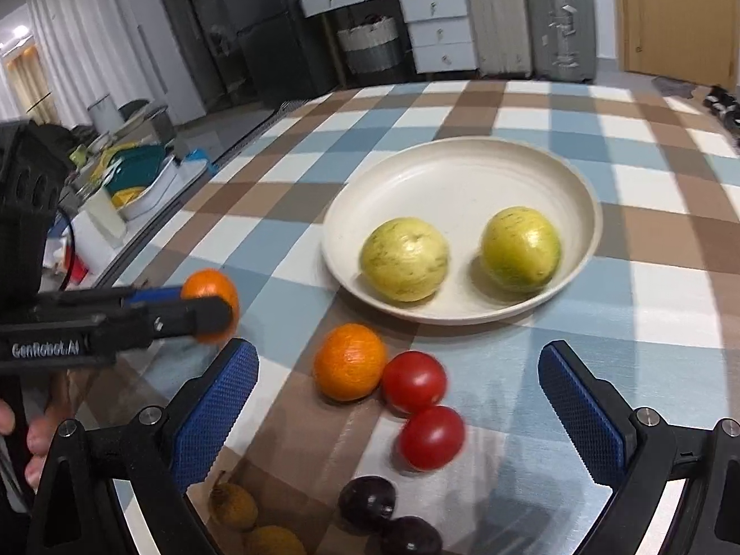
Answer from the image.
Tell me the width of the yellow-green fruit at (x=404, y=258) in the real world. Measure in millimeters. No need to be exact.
48
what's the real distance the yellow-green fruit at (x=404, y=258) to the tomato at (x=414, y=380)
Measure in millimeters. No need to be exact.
65
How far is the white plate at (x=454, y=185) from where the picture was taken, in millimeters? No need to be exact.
292
